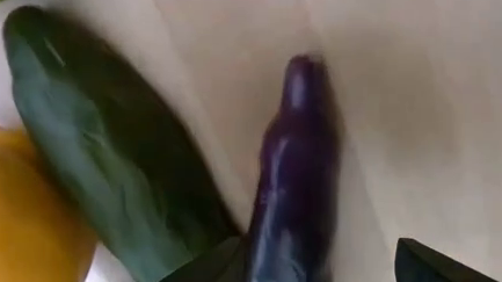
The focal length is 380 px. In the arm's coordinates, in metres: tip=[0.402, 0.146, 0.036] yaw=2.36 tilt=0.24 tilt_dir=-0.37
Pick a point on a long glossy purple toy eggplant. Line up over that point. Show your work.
Long glossy purple toy eggplant: pixel (289, 216)
Where the gripper would land: (335, 209)
Offset right in the image ≈ -0.015 m
Offset up in the image ≈ 0.001 m
Image right, in the arm's axes = (cos(yaw), sin(yaw)) = (cos(2.36), sin(2.36)) = (-0.710, 0.704)
Image up, in the arm's axes = (-sin(yaw), cos(yaw)) = (-0.704, -0.710)
Move = offset right · image right + offset up · image up = -0.015 · (-0.710, 0.704) + 0.001 · (-0.704, -0.710) = (0.010, -0.011) m
Goal = tip + move = (0.402, 0.146) + (0.010, -0.011) = (0.412, 0.135) m
Distance to move = √(0.010² + (-0.011)²) = 0.015 m
Already lined up (within 0.02 m)? 0.015 < 0.02, so yes
